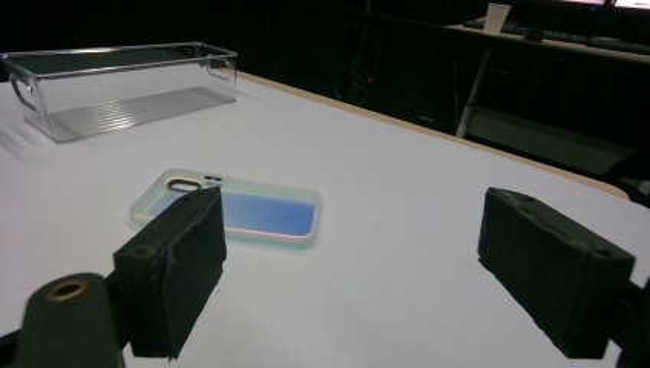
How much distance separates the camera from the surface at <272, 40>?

Somewhere near 1643 mm.

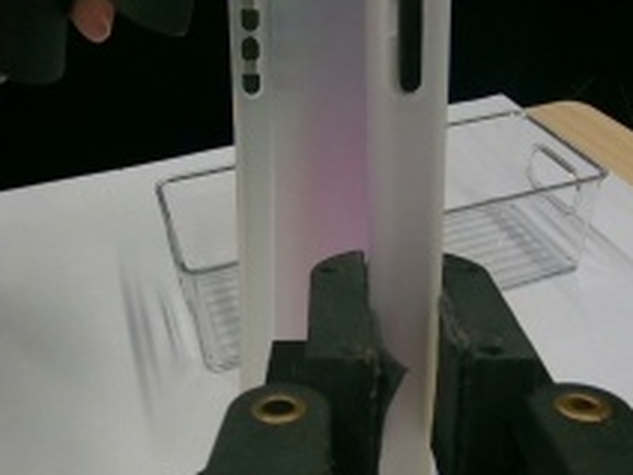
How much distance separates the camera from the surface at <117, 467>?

Somewhere near 316 mm.

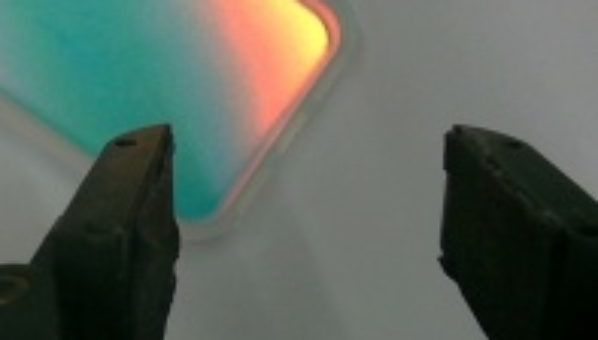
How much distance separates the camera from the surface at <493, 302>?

Somewhere near 88 mm.

